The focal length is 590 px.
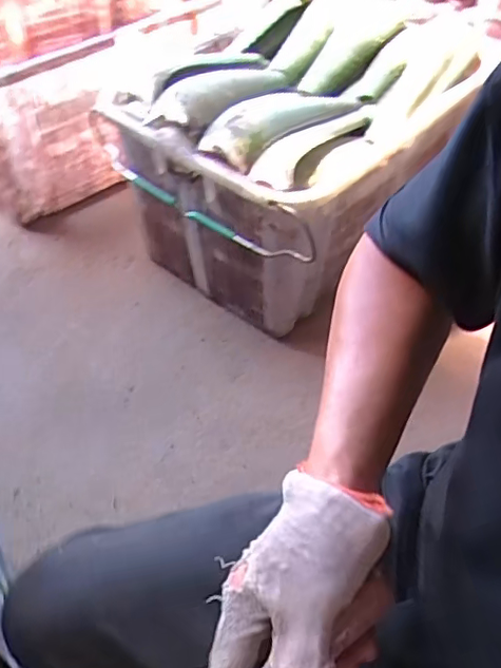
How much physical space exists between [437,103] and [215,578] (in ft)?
3.327

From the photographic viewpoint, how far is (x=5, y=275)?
1.279 metres

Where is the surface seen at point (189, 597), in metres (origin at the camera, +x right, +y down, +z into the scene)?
(-0.045, 0.196, 0.440)

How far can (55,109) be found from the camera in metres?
1.316

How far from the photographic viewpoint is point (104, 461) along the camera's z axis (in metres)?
0.999

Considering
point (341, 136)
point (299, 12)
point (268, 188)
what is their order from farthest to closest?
point (299, 12)
point (341, 136)
point (268, 188)

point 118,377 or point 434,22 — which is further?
point 434,22

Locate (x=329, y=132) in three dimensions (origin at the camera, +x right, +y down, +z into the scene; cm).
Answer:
(13.7, -35.0, 103.7)

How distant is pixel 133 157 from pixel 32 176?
46.3 cm

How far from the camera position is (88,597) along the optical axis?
0.436m

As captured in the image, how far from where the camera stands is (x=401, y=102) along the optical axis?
1144 millimetres

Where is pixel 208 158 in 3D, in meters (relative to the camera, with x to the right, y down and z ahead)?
(-0.068, -0.281, 0.957)

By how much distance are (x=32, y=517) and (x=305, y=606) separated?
0.748 meters

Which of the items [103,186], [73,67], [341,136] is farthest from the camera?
[103,186]

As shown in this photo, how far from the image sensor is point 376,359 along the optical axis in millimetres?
372

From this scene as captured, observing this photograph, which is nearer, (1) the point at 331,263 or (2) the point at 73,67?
(1) the point at 331,263

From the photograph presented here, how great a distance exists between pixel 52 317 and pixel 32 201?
0.382 meters

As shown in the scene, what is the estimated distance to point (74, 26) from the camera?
6.750 ft

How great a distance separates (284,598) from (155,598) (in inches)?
6.88

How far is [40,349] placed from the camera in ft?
3.807

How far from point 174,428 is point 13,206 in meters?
0.731

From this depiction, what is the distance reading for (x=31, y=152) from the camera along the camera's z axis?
1.351 m

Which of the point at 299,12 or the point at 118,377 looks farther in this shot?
the point at 299,12
